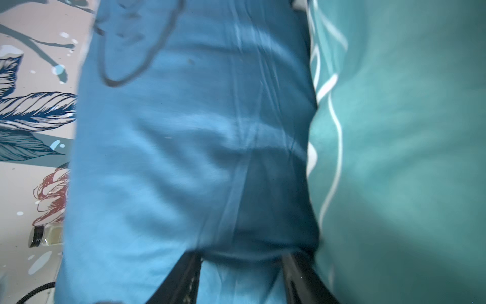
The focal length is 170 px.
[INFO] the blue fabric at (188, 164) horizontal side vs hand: left
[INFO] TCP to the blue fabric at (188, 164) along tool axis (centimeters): 2.2
